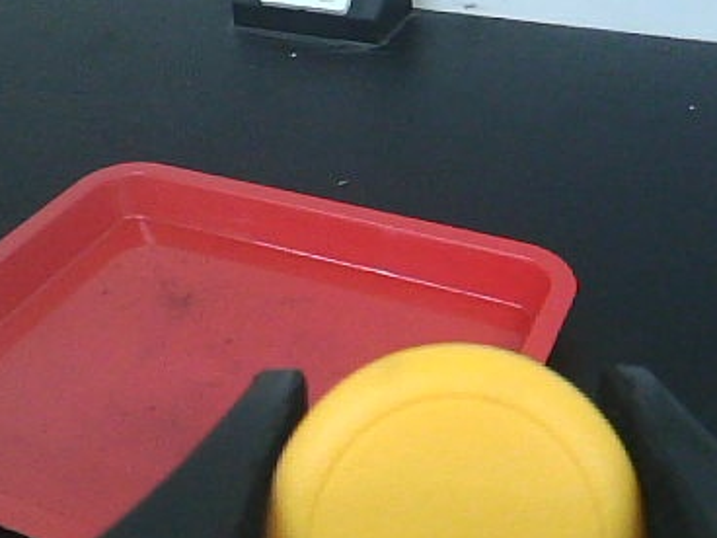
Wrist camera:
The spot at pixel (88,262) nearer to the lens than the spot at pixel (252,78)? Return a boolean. True
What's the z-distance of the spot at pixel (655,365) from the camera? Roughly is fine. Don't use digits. Twenty inches
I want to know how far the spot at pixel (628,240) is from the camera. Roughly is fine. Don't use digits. Twenty-four inches
